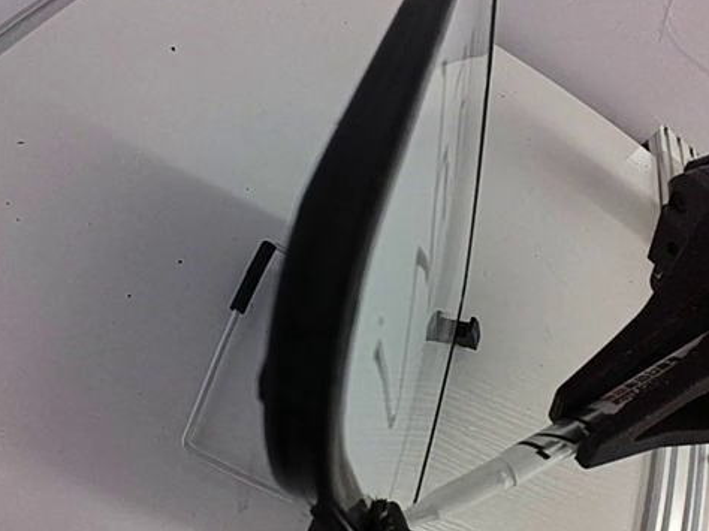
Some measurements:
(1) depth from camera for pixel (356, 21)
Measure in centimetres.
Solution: 53.6 cm
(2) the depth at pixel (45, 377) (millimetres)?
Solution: 270 mm
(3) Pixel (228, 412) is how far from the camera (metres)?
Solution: 0.300 m
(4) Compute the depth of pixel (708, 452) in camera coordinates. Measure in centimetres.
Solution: 39.6 cm
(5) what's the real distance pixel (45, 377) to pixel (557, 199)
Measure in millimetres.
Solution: 484 mm
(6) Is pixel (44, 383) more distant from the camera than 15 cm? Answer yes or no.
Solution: Yes
